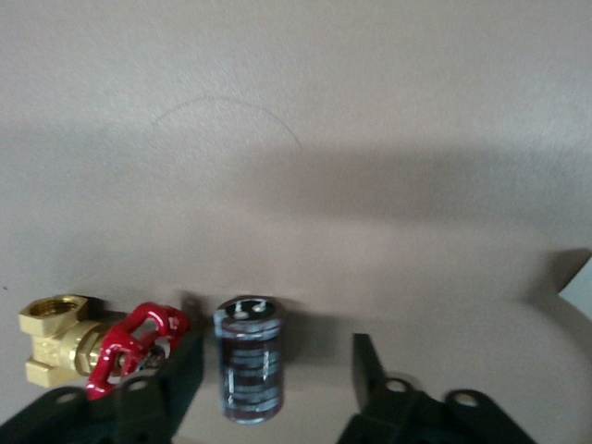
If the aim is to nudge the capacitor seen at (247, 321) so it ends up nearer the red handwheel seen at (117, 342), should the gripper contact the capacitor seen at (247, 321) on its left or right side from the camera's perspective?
Right
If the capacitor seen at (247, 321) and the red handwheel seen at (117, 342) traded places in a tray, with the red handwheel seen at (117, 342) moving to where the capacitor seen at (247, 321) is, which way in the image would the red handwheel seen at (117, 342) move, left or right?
Right
